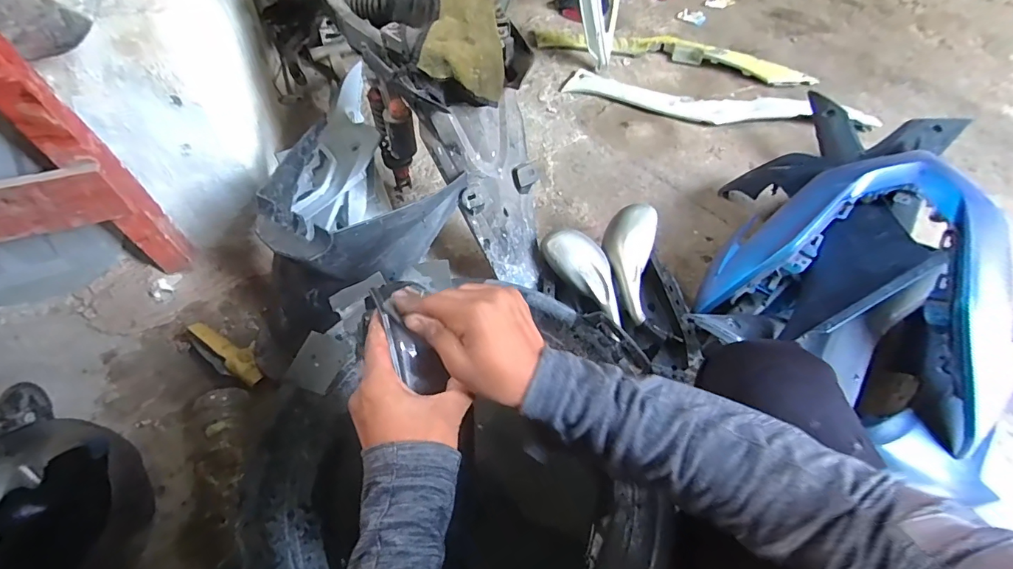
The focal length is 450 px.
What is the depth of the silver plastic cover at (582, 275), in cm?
85.3
